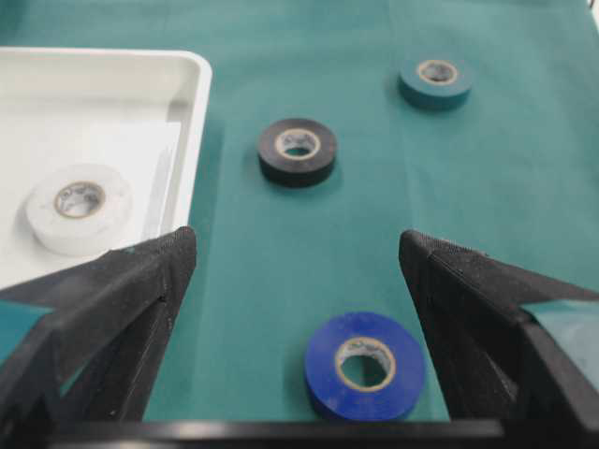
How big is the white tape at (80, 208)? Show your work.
True size ≈ 7.5 cm
Edge pixels: (26, 210), (130, 210)
Size in pixels = 130 − 26 = 104 px
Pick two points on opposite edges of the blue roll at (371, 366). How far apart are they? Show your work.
True size ≈ 7.4 cm
Edge pixels: (304, 366), (424, 366)
Size in pixels = 424 − 304 = 120 px
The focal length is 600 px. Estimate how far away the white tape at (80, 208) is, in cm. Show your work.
Distance = focal length × true size / size in pixels = 600 × 7.5 / 104 = 43.3 cm
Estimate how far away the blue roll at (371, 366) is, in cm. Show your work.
Distance = focal length × true size / size in pixels = 600 × 7.4 / 120 = 37.0 cm
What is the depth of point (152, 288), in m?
0.13
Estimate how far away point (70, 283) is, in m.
0.11
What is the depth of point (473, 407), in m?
0.12
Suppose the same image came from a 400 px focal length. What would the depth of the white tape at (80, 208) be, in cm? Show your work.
Distance = focal length × true size / size in pixels = 400 × 7.5 / 104 = 28.8 cm
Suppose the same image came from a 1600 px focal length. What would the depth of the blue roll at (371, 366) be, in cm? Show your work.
Distance = focal length × true size / size in pixels = 1600 × 7.4 / 120 = 98.7 cm
